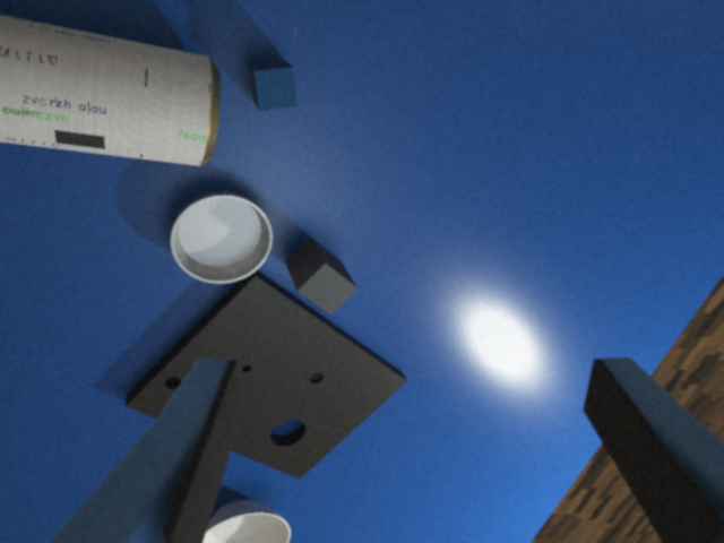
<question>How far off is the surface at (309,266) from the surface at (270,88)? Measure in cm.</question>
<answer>~11.0cm.</answer>
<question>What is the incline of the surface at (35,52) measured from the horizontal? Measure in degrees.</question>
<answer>~43 degrees.</answer>
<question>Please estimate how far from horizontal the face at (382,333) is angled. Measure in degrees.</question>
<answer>~0 degrees.</answer>
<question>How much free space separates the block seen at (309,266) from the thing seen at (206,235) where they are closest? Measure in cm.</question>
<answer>~2.0cm.</answer>
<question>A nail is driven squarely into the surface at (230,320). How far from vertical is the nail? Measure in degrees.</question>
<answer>~0 degrees.</answer>
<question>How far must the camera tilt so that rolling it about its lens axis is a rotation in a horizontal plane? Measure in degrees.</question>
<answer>~37 degrees.</answer>
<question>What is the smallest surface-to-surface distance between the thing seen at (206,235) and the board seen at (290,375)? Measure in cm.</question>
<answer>~0.6cm.</answer>
